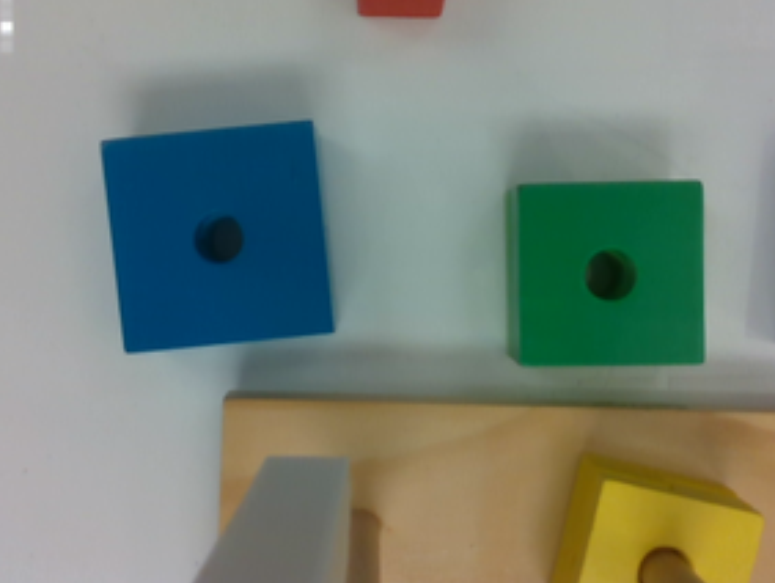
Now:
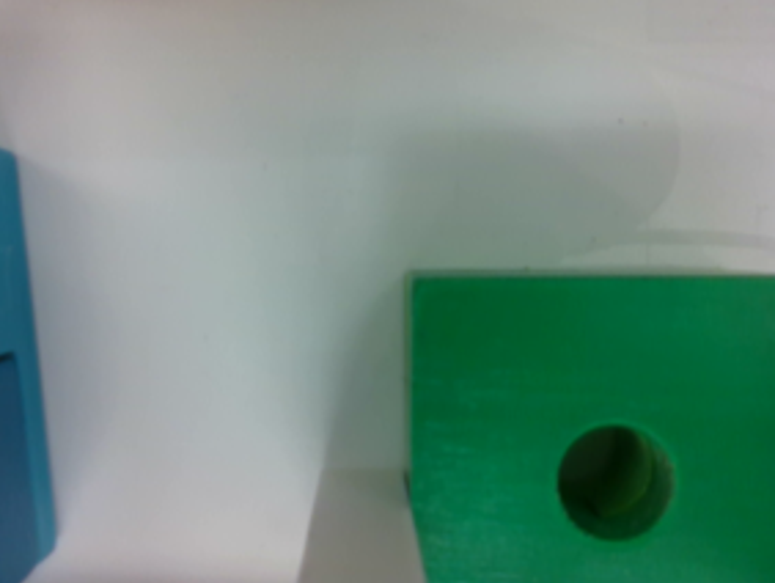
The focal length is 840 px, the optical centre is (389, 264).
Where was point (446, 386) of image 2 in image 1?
[533, 232]
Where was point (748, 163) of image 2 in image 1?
[680, 134]
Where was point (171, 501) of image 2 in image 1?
[392, 306]
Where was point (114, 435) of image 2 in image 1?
[364, 273]
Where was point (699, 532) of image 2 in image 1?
[649, 296]
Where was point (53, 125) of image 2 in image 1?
[335, 121]
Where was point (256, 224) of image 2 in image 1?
[433, 168]
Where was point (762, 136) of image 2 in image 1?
[687, 120]
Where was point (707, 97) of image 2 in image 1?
[658, 101]
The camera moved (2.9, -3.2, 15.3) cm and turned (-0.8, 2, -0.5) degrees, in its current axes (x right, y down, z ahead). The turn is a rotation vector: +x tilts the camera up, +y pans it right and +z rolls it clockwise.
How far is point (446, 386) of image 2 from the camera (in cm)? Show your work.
Same point in image 1: (533, 232)
Lens distortion: small
With the camera's turn undone = (533, 232) rotated by (0.8, -2, 0.5) degrees = (503, 222)
Disparity in y = 222 - 386 = -164 px
Pixels from centre = 222 - 264 = -42 px
Depth = (focal length × move down - pixels from centre × move ahead) / disparity = (840 × (-3.2) - (-42) × 15.3) / (-164) = (-2688 - (-642.6)) / (-164) = -2045.4 / (-164) = 12.5 cm
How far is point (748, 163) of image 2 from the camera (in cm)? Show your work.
Same point in image 1: (680, 134)
Lens distortion: small
With the camera's turn undone = (680, 134) rotated by (0.8, -2, 0.5) degrees = (649, 126)
Disparity in x = 649 - 748 = -99 px
Pixels from centre = 649 - 389 = 260 px
Depth = (focal length × move right - pixels from centre × move ahead) / disparity = (840 × 2.9 - 260 × 15.3) / (-99) = (2436 - 3978) / (-99) = -1542 / (-99) = 15.6 cm
